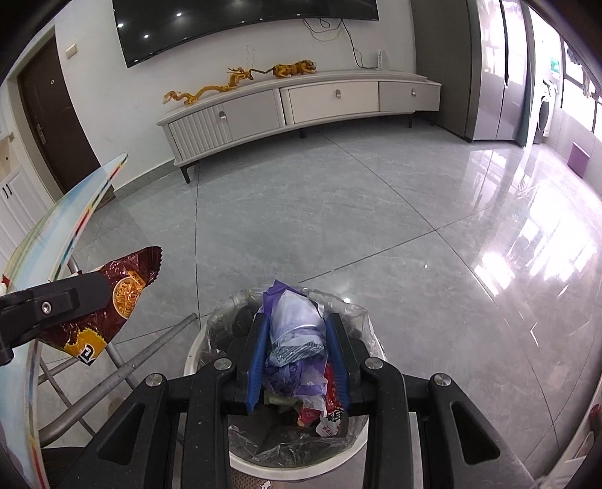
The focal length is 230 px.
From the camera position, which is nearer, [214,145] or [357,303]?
[357,303]

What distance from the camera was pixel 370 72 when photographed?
102.0 cm

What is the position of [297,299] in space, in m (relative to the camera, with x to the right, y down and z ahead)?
(0.000, 0.020, 0.121)

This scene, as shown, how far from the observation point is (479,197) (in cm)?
77.3

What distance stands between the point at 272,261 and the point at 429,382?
649 mm

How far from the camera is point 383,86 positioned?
102.1 centimetres

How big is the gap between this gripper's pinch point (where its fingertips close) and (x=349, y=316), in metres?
0.130

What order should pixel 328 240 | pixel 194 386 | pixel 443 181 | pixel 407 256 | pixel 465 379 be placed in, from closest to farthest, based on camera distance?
pixel 194 386
pixel 465 379
pixel 407 256
pixel 328 240
pixel 443 181

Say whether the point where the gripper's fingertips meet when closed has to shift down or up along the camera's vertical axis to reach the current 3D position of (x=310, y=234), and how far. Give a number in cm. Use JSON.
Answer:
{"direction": "up", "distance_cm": 12.7}

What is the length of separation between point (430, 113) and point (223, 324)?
197.1 cm

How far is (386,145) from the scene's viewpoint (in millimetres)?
1123

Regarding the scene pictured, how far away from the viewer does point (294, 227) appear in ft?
2.563

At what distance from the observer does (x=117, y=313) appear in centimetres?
8.8

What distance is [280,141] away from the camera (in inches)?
51.06

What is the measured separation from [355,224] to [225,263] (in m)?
0.445

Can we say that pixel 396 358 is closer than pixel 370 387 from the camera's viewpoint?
No

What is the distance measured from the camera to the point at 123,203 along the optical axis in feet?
4.004

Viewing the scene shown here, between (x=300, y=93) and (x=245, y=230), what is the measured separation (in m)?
0.818

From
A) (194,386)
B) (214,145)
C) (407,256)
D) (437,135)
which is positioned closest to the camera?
(194,386)

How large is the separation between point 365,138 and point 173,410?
1.450 meters

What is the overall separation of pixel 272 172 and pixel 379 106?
828mm

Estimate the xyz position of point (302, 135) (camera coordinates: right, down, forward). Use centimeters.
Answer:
(3.3, -77.1, 126.4)

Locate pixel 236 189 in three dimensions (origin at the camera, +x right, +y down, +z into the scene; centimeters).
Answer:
(-28.1, -33.3, 100.2)

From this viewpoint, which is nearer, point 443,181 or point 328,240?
point 328,240

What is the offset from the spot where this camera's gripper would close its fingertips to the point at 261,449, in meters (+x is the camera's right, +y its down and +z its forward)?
(-0.040, 0.170, 0.063)

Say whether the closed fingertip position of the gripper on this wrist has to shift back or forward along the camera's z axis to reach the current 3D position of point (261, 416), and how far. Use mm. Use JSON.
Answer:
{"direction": "forward", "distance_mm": 147}

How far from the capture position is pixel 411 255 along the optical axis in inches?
25.14
